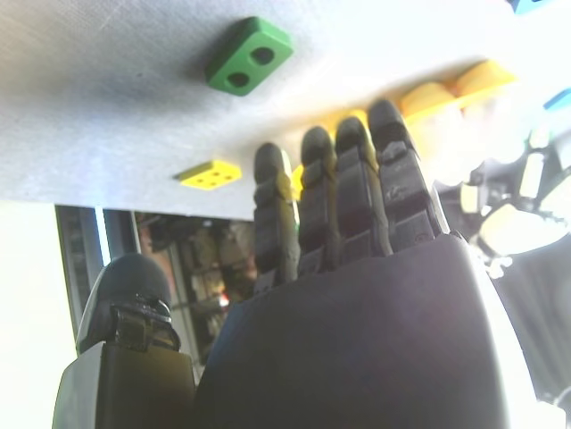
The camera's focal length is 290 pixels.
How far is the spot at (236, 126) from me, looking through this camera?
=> 8 inches
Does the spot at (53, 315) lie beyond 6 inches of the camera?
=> yes
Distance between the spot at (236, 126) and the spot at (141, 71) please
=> 3 inches
